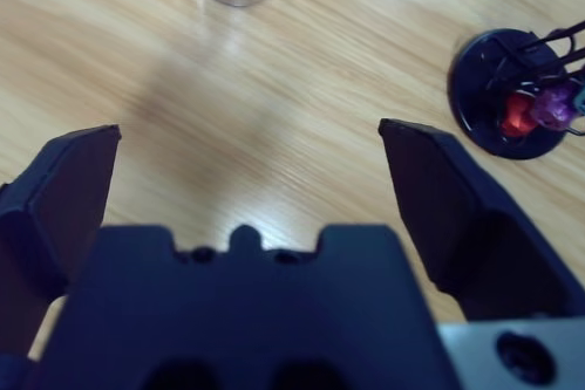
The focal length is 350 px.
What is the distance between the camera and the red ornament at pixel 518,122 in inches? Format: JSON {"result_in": 9.8}
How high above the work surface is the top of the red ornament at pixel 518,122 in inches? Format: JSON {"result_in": 1.6}
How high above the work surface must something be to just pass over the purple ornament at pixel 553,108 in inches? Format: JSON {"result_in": 2.9}
